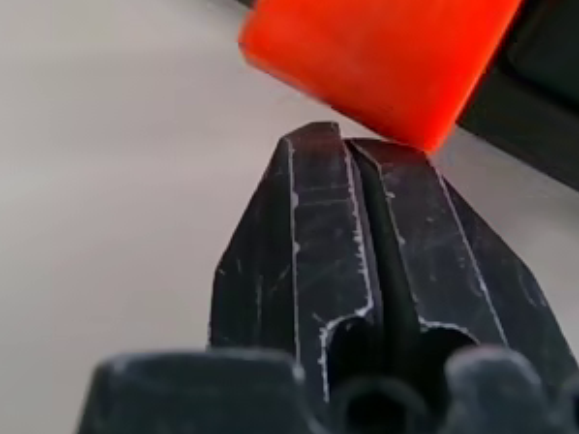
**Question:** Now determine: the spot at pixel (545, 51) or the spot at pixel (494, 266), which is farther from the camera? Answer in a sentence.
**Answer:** The spot at pixel (545, 51) is more distant.

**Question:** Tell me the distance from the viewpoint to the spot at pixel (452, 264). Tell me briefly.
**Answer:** Approximately 0.069 meters.

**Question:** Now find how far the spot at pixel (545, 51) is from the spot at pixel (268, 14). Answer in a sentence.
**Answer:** I get 0.041 meters.

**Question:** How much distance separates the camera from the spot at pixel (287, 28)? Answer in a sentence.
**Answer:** I'd estimate 0.083 meters.

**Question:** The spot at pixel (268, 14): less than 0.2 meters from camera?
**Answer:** Yes.

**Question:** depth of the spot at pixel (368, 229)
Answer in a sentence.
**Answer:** I'd say 0.075 meters.

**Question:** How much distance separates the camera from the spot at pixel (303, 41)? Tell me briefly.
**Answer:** Maybe 0.083 meters.

